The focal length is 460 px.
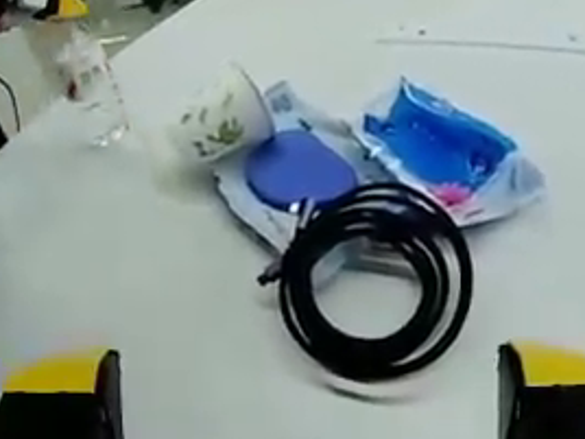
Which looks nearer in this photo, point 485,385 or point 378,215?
point 485,385

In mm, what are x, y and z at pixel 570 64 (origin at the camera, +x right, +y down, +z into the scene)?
(310, -164, 425)

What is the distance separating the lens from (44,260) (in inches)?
14.45

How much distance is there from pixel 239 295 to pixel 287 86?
23.3 cm

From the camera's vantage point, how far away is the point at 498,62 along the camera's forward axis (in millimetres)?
456

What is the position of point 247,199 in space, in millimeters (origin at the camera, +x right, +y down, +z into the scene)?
(-35, -15, 357)

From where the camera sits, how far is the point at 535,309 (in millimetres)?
245

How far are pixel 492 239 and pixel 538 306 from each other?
63 mm

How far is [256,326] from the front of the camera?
11.18 inches

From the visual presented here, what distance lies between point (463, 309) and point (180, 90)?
44.9 centimetres

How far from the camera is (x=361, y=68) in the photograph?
0.503 meters

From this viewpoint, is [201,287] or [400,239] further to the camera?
[201,287]

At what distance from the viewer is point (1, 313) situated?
12.94 inches

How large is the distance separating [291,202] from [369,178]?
6.3cm

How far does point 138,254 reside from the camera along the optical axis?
0.353 metres

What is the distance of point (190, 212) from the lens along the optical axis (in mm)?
377

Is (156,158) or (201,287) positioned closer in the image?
(201,287)

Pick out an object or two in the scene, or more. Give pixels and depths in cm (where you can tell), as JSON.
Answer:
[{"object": "blue packet", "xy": [444, 138], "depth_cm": 33.0}, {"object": "tipped patterned cup", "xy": [219, 112], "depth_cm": 36.4}, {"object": "black coiled cable", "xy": [376, 280]}, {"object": "blue round lid", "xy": [300, 171], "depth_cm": 36.8}]
